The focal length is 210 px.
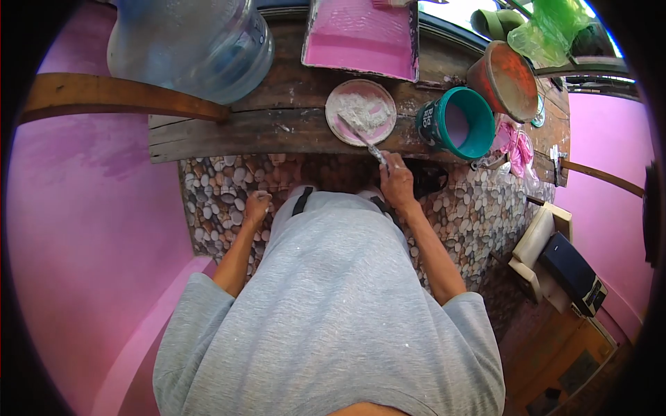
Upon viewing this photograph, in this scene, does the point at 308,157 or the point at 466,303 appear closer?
the point at 466,303

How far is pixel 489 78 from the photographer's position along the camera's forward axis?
33.9 centimetres

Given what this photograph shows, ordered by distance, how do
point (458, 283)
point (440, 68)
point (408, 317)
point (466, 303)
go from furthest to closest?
point (440, 68)
point (458, 283)
point (466, 303)
point (408, 317)

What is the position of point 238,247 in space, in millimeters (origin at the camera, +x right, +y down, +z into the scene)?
(-207, 75, 424)

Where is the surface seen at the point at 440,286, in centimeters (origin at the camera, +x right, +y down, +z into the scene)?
(20.9, 14.4, 36.4)

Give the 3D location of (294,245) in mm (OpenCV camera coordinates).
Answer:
(-55, 46, 293)

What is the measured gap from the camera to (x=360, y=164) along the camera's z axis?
3.969 ft

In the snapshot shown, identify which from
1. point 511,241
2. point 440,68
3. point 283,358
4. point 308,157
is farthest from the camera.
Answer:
point 511,241

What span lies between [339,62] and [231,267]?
545 millimetres

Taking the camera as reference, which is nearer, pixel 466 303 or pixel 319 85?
pixel 466 303

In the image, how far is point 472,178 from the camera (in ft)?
4.307

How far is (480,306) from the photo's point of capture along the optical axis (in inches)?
10.94

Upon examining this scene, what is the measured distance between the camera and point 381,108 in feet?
1.631

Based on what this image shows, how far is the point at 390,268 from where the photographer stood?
29.0cm

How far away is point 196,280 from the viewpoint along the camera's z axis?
0.256m

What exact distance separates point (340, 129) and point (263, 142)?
8.01 inches

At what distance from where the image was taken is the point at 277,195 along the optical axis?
131.0 centimetres

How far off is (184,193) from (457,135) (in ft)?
5.218

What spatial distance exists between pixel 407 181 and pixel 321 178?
0.883 metres

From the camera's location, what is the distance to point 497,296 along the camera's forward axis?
173.7 centimetres

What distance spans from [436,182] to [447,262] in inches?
33.13

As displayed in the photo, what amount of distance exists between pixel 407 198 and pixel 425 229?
0.242ft

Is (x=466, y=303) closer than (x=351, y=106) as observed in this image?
Yes
